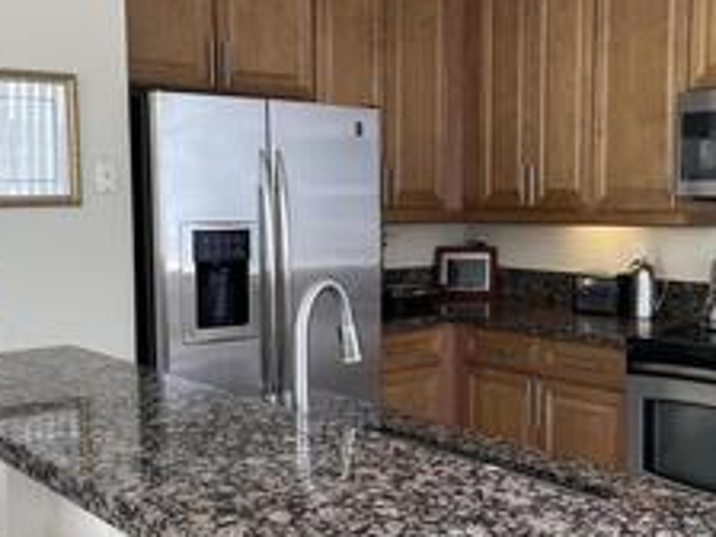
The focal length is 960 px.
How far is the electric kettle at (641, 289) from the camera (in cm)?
413.8
